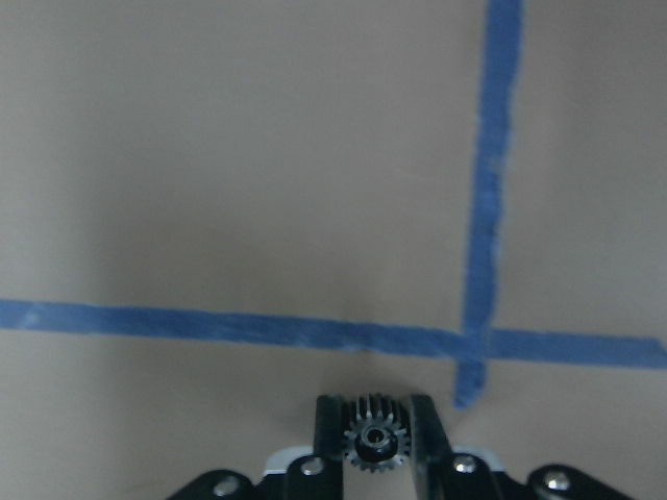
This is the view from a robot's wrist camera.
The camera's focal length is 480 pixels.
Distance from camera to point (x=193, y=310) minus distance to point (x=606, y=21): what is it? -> The distance from the camera to point (x=193, y=310) minus the distance to point (x=606, y=21) comes out to 2.8 centimeters.
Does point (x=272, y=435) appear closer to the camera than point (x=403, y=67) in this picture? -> No
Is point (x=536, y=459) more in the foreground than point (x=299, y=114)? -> No
